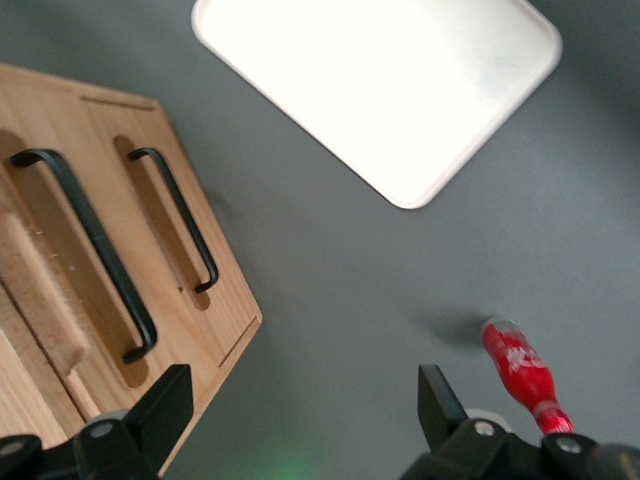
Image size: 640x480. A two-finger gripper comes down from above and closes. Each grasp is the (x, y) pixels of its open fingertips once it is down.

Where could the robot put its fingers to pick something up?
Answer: [[508, 397], [584, 411]]

